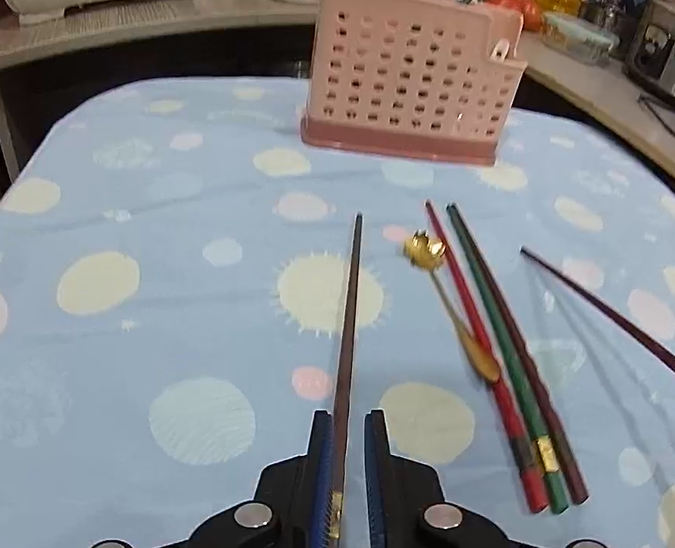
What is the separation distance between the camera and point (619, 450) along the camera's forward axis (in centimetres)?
20.9

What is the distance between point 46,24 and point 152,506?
0.644 metres

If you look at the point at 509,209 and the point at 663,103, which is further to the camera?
the point at 663,103

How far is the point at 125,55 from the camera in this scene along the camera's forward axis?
536mm

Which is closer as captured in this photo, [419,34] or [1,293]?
[1,293]

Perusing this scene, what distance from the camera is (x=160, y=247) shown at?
0.920 ft

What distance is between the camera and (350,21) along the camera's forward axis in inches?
13.00

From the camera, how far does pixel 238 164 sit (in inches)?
14.19

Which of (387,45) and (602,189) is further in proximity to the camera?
(602,189)

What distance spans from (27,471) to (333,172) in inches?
11.67

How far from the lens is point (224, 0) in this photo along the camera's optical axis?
1.948ft

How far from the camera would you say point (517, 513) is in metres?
0.181

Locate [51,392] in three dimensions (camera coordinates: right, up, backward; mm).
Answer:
(-139, -55, -195)

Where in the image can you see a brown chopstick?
[348, 333]

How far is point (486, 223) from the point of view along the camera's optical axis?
13.62 inches

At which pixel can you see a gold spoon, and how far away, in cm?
(452, 302), 27.9 cm

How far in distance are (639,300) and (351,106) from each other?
0.278 meters

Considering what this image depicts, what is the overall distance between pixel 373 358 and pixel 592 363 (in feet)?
0.451

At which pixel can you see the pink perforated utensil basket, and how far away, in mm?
(413, 91), 370 mm

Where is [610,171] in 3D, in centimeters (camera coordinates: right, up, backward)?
(31.5, 12.4, -47.6)
